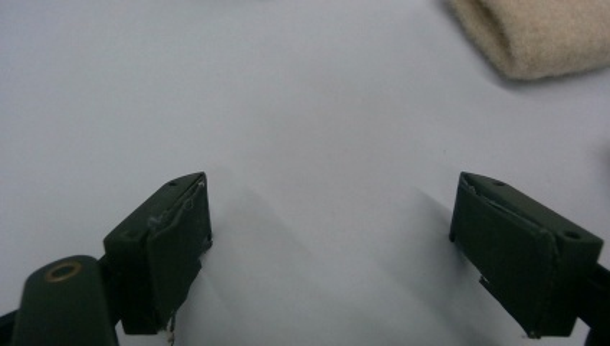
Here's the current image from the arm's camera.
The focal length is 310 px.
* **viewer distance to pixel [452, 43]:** 14.6 centimeters
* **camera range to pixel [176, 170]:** 11.5 centimeters
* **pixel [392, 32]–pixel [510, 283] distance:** 12.4 centimeters
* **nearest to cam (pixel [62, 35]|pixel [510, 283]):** pixel [510, 283]
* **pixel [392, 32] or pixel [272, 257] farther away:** pixel [392, 32]
